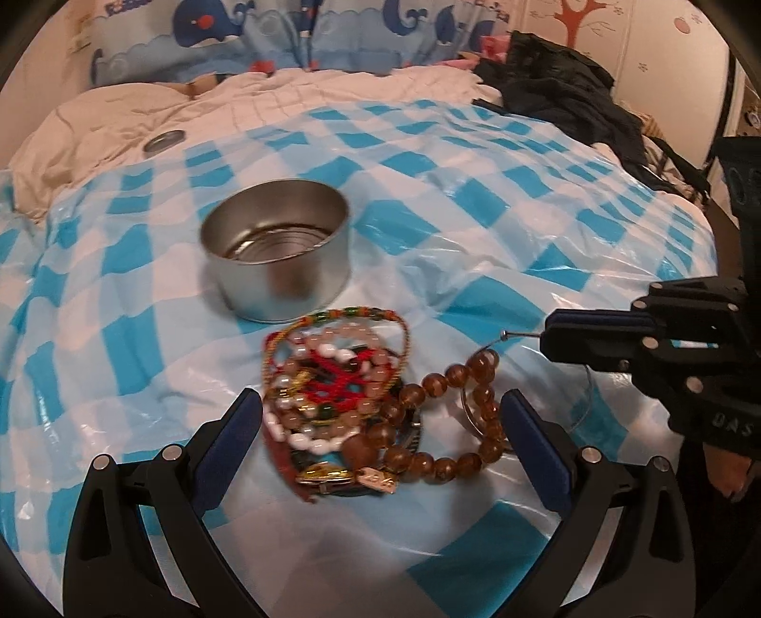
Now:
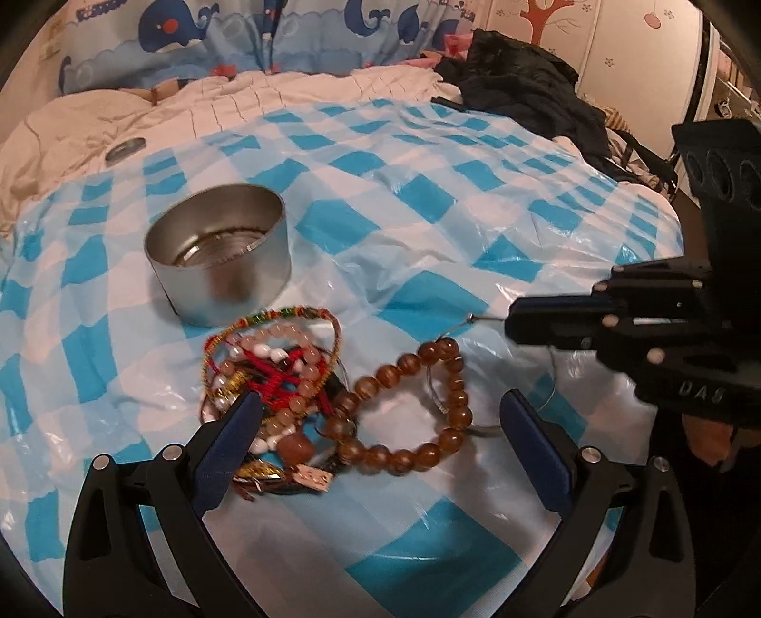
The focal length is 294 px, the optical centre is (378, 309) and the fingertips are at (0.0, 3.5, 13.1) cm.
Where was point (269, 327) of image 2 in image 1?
[334, 327]
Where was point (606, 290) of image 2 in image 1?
[645, 307]
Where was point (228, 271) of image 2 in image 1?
[289, 267]
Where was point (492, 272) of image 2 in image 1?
[545, 280]
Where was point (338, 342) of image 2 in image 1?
[408, 345]
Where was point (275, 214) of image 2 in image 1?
[339, 212]
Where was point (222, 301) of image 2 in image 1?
[281, 297]
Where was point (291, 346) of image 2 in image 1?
[358, 347]
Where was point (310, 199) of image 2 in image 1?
[368, 199]
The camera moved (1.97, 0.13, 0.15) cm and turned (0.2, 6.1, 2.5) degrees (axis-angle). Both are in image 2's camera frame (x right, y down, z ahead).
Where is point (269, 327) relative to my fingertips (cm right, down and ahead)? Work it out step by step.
Match in image 1: (334, 327)
Lens distortion: too large to triangulate
Depth by eye: about 15.0 cm
Right of the camera: about -5.8 cm
Down from the camera: about 1.0 cm
From the fingertips = (right, down, depth) - fingertips = (-5.8, 1.0, 15.0) - (0.0, 3.5, 13.1) = (-5.8, -2.5, 1.9) cm
Is that point where the fingertips would close? no
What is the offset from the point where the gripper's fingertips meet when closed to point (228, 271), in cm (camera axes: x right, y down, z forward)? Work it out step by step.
Match in image 1: (289, 267)
Lens distortion: too large to triangulate
Depth by eye: about 14.2 cm
Right of the camera: about -8.1 cm
Down from the camera: about -2.1 cm
From the fingertips = (right, down, depth) - fingertips = (-8.1, -2.1, 14.2) - (0.0, 3.5, 13.1) = (-8.1, -5.6, 1.1) cm
Is that point where the fingertips would close? no
